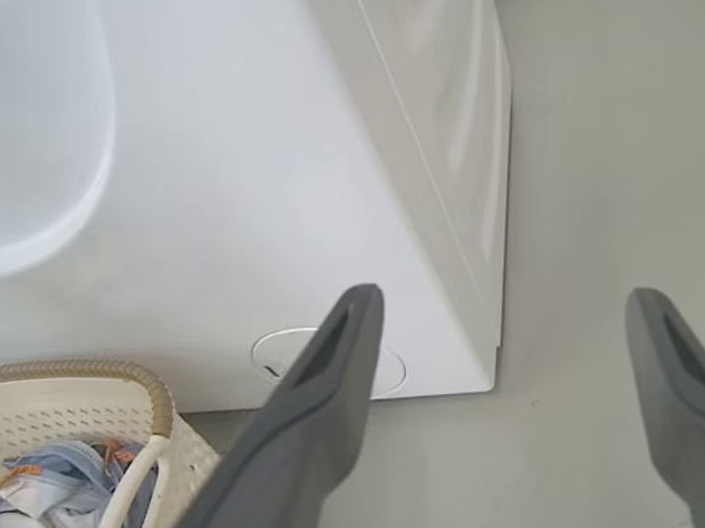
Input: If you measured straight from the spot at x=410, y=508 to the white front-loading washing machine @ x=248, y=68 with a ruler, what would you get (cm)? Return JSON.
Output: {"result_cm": 32.0}
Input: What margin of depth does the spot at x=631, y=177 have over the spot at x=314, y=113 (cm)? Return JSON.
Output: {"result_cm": 26.3}
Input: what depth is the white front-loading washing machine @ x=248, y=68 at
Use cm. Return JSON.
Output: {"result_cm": 25.6}
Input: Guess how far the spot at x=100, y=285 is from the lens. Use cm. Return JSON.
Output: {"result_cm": 40.3}
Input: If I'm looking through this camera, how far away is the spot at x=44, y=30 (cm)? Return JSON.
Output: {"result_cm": 26.9}
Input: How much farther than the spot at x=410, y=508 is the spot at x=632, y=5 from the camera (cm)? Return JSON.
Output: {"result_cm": 25.2}
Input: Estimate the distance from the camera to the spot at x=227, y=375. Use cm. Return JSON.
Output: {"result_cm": 47.8}
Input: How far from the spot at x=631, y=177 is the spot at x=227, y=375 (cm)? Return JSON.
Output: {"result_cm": 38.3}
